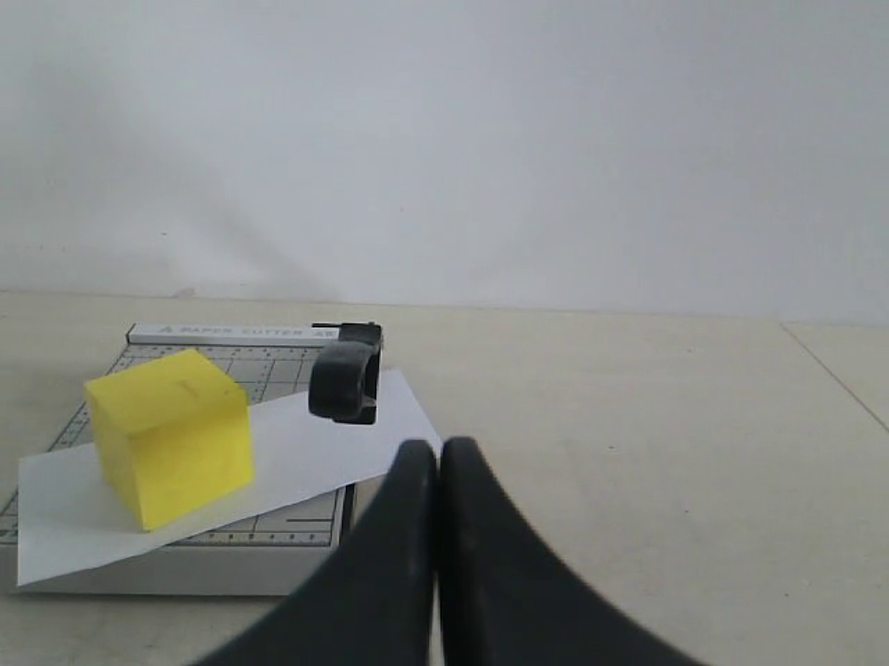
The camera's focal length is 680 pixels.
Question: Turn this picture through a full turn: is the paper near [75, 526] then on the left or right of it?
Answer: left

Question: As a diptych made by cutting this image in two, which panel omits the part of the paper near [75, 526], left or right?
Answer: right

